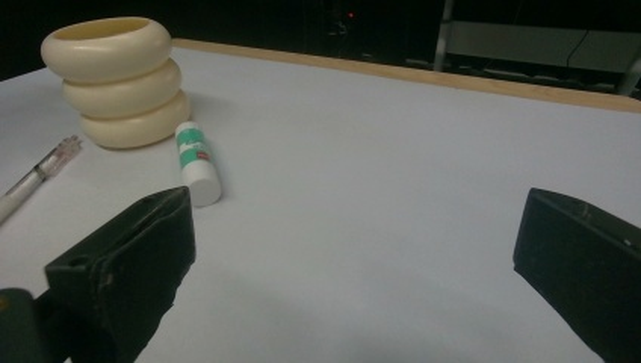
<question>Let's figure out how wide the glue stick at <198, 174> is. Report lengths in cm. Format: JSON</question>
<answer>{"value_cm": 2.1}</answer>
